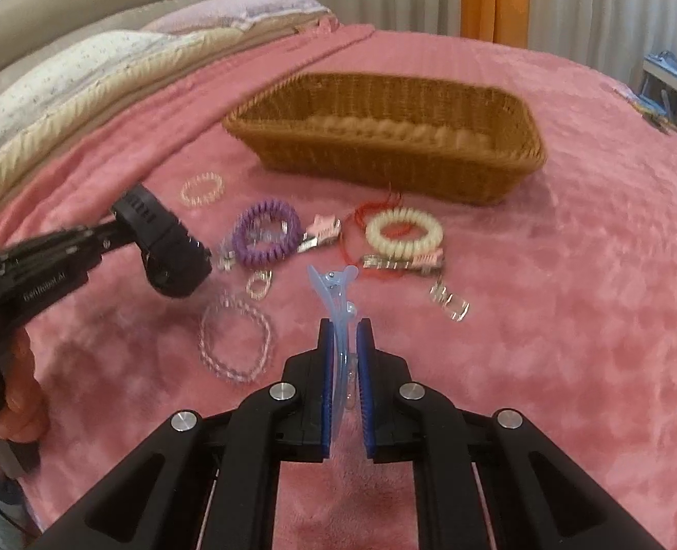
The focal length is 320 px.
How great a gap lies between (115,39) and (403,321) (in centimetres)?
78.5

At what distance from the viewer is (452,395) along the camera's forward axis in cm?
14.6

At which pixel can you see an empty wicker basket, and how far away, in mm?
[398,141], 209 mm

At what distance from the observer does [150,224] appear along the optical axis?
0.484ft

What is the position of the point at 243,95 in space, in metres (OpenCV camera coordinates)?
(-0.164, -0.301, 0.460)

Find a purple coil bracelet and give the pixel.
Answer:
(267, 231)

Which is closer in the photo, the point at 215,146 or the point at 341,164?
the point at 341,164

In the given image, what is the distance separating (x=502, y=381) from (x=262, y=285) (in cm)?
15.8

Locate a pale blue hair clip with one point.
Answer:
(334, 295)

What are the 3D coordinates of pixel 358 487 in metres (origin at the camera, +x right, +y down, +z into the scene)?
(0.008, 0.098, 0.122)

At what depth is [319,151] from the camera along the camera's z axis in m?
0.249

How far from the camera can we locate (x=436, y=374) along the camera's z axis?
156 millimetres

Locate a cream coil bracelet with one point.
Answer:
(403, 230)

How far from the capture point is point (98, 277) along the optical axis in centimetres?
22.2

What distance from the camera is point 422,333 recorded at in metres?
0.173

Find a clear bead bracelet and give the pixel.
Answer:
(236, 342)

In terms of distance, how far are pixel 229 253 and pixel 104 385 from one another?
0.447ft

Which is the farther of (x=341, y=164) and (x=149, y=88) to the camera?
(x=149, y=88)

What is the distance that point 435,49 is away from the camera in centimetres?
73.8

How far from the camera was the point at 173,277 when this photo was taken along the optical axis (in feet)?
0.540

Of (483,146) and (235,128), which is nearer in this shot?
(235,128)

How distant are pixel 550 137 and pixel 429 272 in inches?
12.11
